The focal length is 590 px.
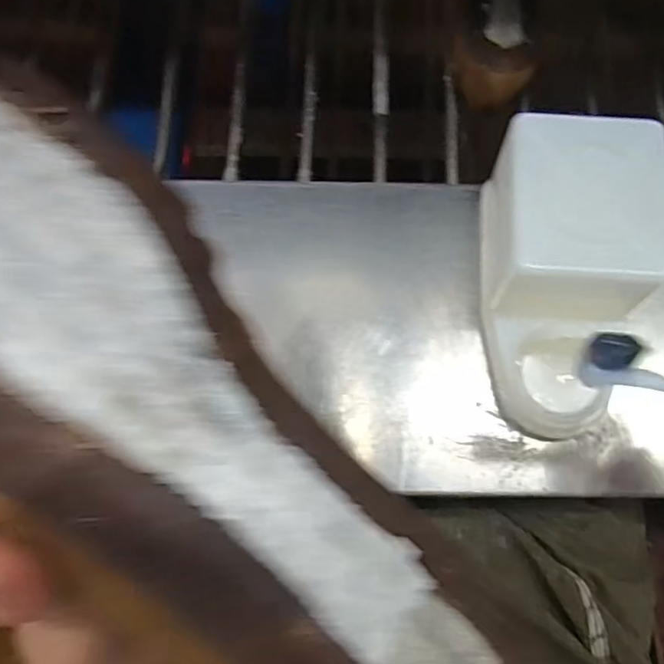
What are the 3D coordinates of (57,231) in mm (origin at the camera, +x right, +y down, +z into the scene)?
(-71, -26, 166)

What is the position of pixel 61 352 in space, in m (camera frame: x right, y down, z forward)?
(-0.063, 0.005, 0.150)

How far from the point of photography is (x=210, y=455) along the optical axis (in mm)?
154

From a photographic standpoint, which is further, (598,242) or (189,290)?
(598,242)

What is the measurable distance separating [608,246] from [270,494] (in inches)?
10.31

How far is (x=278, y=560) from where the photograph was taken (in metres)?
0.15

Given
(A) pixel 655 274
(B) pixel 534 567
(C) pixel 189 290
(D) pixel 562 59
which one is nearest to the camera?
(C) pixel 189 290

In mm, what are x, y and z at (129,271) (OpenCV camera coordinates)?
(-54, -16, 168)

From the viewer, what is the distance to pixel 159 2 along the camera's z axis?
888 mm

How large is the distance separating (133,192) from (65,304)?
0.137 ft

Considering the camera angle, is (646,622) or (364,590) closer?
(364,590)

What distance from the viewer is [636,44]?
50.2cm

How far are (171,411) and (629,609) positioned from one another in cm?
45.8

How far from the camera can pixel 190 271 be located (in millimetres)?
174

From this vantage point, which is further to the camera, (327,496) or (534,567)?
(534,567)

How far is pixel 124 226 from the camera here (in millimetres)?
174

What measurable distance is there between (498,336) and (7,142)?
305mm

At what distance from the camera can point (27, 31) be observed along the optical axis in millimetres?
910

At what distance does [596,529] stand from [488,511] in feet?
0.29

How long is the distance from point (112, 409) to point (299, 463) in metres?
0.05

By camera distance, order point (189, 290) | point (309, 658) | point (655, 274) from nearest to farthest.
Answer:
point (309, 658)
point (189, 290)
point (655, 274)

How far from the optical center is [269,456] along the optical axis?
0.528 ft

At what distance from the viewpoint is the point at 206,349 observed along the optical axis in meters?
0.17
